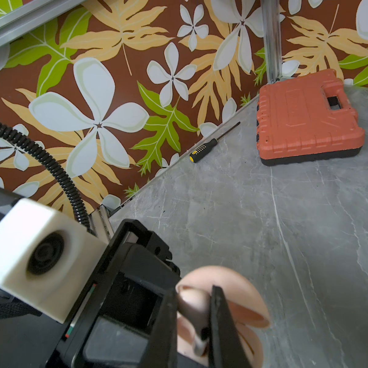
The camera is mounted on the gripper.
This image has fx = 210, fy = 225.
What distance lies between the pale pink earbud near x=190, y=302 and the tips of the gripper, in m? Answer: 0.005 m.
